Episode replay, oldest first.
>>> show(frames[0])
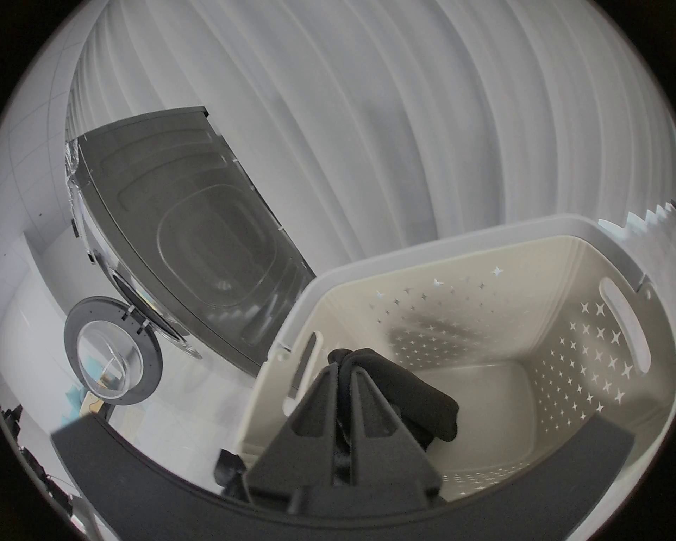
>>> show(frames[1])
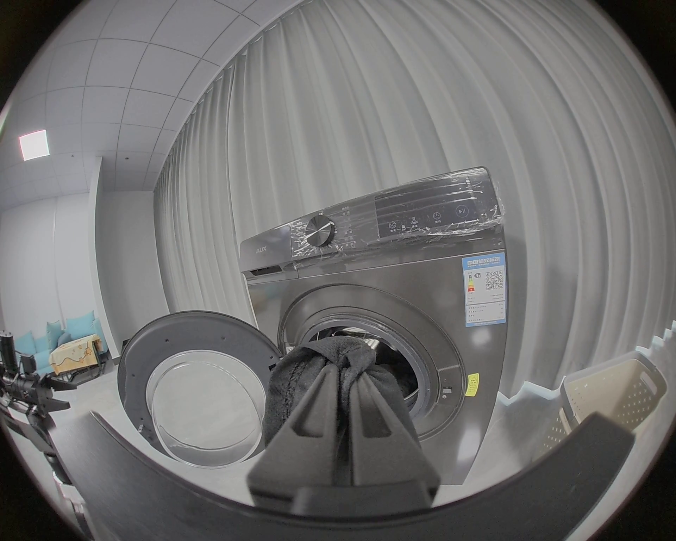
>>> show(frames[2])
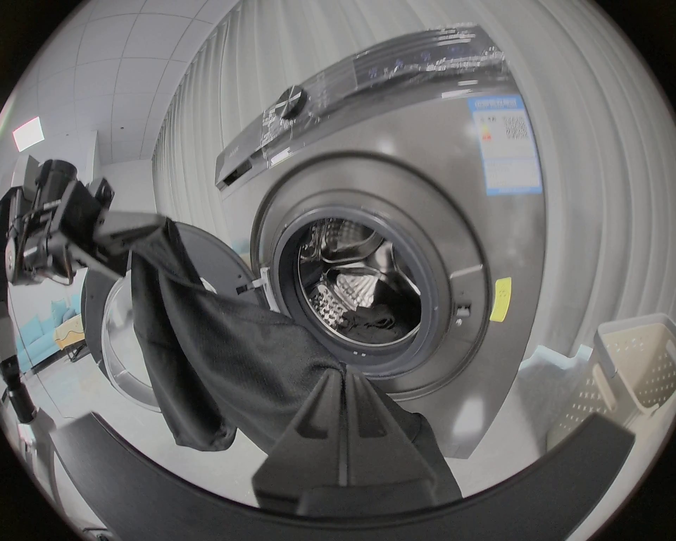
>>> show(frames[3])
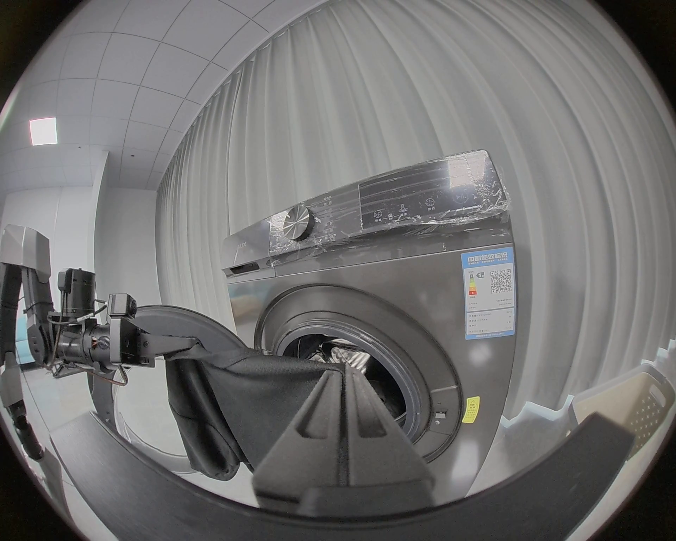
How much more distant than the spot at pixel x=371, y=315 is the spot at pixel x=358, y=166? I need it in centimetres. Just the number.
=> 48.0
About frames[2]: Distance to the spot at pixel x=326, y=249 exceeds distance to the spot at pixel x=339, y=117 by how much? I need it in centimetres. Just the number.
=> 45.7
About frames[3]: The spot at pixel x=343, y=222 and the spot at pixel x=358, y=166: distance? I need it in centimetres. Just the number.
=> 63.0
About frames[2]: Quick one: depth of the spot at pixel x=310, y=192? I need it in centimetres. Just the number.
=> 27.5
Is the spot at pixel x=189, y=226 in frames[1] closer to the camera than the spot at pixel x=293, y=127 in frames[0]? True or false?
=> false
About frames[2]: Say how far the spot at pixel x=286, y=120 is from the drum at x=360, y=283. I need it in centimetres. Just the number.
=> 51.4
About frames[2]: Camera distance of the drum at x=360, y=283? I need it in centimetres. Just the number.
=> 63.4
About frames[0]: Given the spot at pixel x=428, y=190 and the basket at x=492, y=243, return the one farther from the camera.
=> spot at pixel x=428, y=190
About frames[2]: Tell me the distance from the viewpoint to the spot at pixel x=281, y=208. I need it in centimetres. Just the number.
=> 31.7
